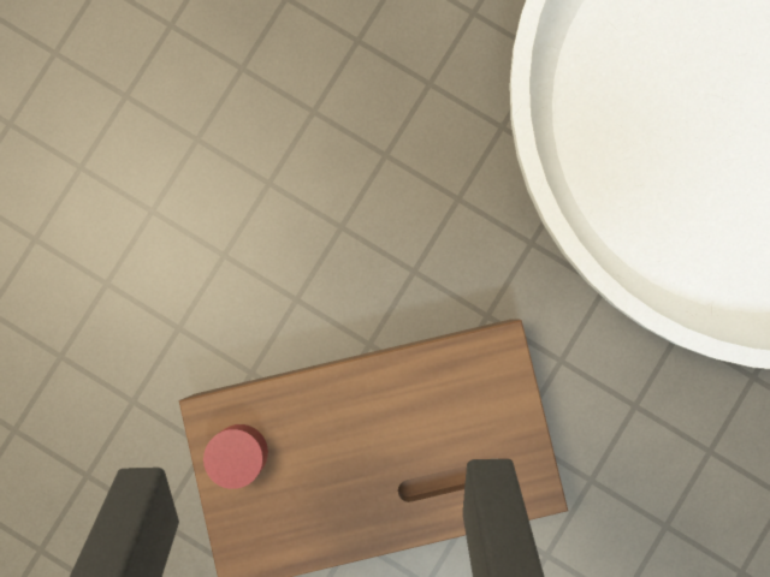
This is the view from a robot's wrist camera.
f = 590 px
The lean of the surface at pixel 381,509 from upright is 90 deg.
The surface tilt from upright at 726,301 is 90 deg.
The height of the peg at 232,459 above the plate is 8 mm.
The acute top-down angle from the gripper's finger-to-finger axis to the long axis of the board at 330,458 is 12 deg.
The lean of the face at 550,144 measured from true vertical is 57 deg.
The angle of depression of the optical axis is 88 deg.
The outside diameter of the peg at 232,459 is 16 mm.
